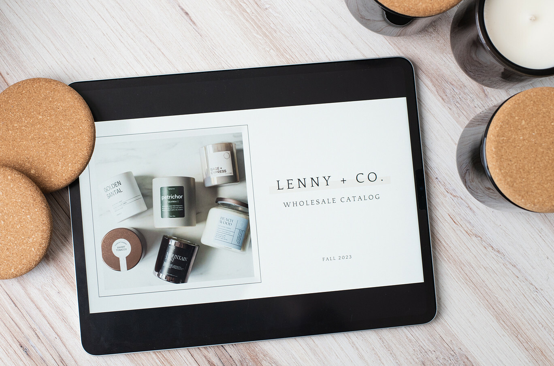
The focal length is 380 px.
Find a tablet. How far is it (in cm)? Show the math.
Position in the image: (252, 207)
Endpoints: (75, 237), (424, 176)
Size in the image = sqrt((424 - 75)^2 + (237 - 176)^2) = 354 px
Actual size ≈ 28.4 cm
Depth = focal length * actual size / size in the image = 380 * 28.4 / 354 = 30.5 cm
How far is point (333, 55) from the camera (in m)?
0.309
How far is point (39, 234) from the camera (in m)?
0.276
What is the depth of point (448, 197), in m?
0.311
